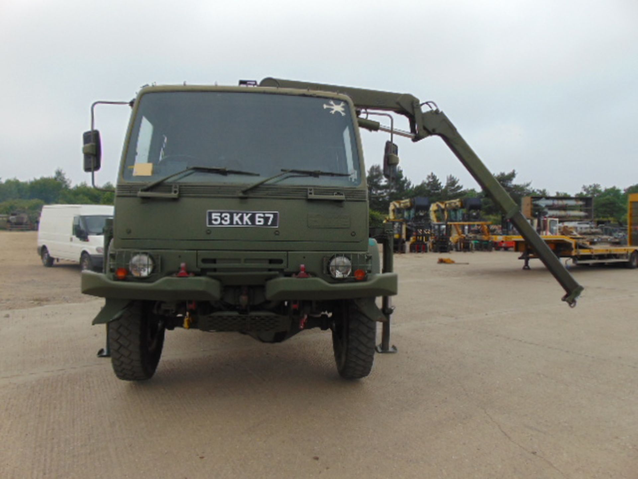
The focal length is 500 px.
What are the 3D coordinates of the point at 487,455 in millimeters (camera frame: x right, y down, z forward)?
(1096, 1407, 3260)

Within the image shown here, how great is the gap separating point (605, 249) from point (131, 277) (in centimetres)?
1687

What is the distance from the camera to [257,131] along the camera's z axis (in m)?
4.21

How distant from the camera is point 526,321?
25.8 ft

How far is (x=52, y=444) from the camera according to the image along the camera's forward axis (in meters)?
3.31

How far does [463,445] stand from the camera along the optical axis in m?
3.40

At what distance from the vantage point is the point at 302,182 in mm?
4035

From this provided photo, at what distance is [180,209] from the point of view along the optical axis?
382cm

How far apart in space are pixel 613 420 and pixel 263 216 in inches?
124

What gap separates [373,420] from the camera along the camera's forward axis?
3.80 m

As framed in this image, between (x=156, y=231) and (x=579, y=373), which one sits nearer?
(x=156, y=231)

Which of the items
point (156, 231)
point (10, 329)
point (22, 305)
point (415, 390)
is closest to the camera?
point (156, 231)

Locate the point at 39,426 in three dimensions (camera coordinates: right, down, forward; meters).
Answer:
(-2.02, 1.35, 3.62)

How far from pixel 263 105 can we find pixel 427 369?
122 inches

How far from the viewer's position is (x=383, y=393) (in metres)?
4.42

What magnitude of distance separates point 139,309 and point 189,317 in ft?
1.52

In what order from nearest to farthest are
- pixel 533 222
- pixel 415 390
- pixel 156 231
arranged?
pixel 156 231, pixel 415 390, pixel 533 222

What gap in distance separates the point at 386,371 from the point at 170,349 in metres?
2.53

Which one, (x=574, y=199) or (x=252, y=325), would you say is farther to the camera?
(x=574, y=199)

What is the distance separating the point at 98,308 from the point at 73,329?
1.71 metres

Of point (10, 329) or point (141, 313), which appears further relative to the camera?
point (10, 329)

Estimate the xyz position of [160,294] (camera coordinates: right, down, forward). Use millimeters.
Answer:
(-1130, 393, 3574)

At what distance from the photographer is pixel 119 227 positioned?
378cm
